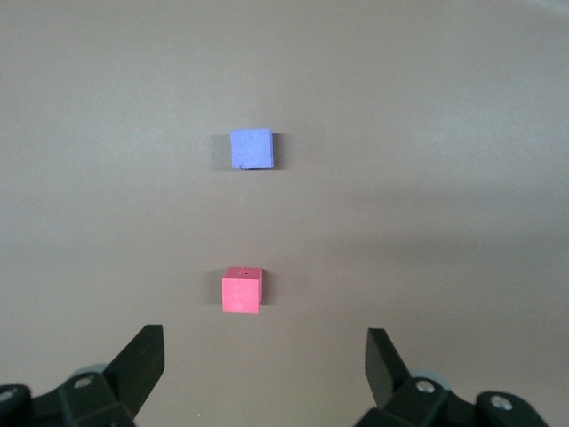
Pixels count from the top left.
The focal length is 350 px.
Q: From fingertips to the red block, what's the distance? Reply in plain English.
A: Right now, the red block is 16.2 in from the gripper tips.
